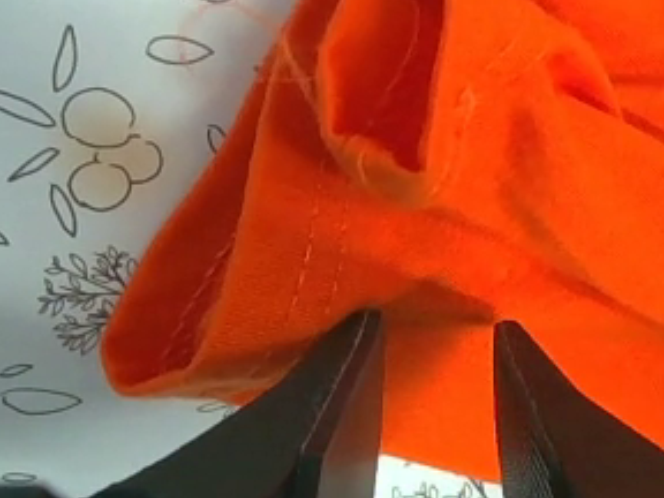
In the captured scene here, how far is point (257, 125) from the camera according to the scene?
0.438 ft

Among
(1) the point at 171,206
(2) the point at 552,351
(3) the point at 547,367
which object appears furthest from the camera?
(2) the point at 552,351

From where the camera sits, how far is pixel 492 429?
0.563 feet

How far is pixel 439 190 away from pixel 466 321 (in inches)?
1.36

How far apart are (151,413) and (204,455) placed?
0.206 feet

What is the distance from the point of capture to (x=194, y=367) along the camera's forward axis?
0.130m

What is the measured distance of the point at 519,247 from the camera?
14.3cm

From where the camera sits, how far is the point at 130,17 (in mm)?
123

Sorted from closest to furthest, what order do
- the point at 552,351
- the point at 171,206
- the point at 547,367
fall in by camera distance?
1. the point at 547,367
2. the point at 171,206
3. the point at 552,351

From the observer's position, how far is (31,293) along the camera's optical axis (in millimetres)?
135

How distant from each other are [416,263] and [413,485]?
0.061 m

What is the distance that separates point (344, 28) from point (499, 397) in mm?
59

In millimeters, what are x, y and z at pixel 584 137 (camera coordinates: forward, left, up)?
(137, -39, 17)

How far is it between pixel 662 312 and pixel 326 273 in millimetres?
66

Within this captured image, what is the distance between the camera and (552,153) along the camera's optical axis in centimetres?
13.4

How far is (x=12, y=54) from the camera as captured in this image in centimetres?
12.0

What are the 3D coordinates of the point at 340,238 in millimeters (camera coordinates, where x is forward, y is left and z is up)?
(132, -1, 2)

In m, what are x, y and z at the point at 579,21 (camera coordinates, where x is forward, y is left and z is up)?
(0.140, -0.040, 0.036)

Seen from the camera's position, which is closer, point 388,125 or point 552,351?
point 388,125

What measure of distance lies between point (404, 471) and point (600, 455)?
9.5cm

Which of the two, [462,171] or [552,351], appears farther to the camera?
[552,351]

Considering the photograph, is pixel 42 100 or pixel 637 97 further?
pixel 637 97

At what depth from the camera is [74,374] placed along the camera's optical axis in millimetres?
143
